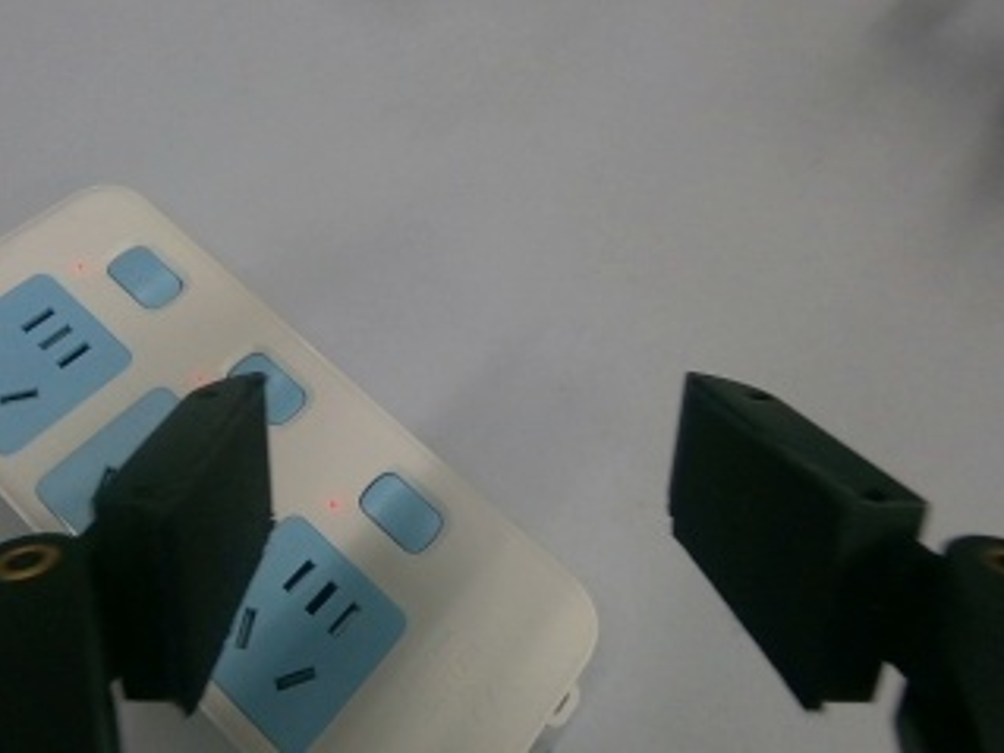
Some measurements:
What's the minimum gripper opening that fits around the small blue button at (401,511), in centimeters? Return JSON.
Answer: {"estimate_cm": 1.2}
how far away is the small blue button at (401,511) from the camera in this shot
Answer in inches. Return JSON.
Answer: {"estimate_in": 6.1}
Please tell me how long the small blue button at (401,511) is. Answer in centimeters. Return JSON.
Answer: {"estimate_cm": 1.9}
